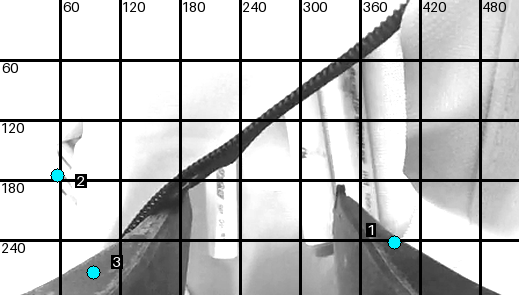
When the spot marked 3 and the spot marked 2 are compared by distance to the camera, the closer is the spot marked 3.
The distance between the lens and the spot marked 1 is 10.4 centimetres.
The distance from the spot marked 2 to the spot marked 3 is 63.2 centimetres.
